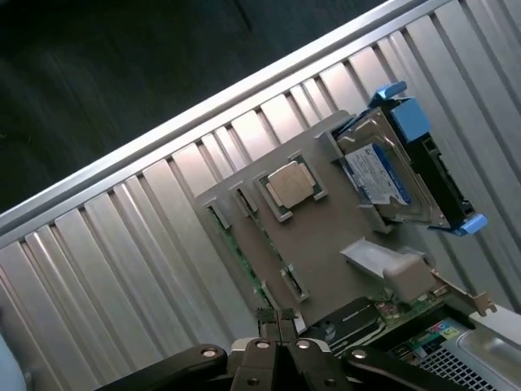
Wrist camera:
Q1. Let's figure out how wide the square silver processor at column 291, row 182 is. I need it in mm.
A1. My estimate is 49 mm.

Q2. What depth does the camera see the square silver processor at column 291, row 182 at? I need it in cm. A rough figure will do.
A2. I'd say 36 cm.

